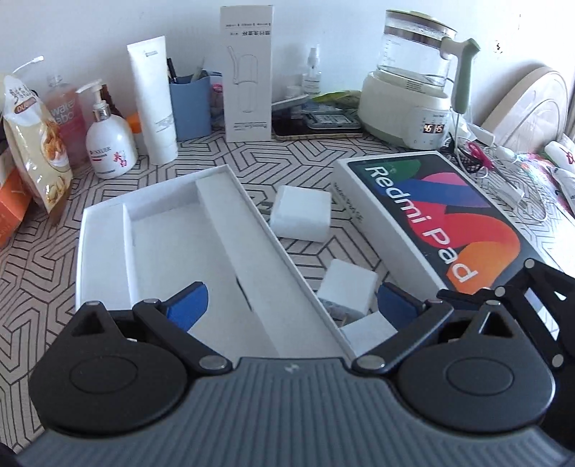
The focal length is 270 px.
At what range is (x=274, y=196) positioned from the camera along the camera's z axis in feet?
1.008

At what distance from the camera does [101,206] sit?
230 mm

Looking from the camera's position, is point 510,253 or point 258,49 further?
point 258,49

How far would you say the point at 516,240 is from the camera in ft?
0.706

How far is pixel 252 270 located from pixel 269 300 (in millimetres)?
28

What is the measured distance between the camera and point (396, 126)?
385 mm

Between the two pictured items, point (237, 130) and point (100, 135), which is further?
point (237, 130)

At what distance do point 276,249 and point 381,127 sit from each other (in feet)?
1.019

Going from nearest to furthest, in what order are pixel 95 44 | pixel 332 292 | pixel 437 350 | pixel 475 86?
pixel 437 350 < pixel 332 292 < pixel 95 44 < pixel 475 86

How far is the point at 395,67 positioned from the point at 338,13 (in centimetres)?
17.7

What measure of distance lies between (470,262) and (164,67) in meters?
0.417

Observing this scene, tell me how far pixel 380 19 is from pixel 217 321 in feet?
1.998

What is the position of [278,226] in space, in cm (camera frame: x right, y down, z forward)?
(-1.1, 0.4, 24.7)

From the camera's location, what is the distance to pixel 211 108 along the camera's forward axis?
0.396 m

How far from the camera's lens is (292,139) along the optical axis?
41.1 centimetres

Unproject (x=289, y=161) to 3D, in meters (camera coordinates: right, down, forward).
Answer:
(-0.001, -0.083, 0.365)

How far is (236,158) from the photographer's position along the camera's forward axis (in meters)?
0.367

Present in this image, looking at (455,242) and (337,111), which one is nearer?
(455,242)

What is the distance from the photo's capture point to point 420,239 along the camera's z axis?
0.211 meters

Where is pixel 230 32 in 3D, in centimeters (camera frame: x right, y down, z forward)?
(-7.8, -24.9, 28.2)

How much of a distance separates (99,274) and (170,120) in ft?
0.788

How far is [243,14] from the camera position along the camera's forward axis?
0.874 ft

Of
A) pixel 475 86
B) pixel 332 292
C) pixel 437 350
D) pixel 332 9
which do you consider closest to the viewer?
pixel 437 350
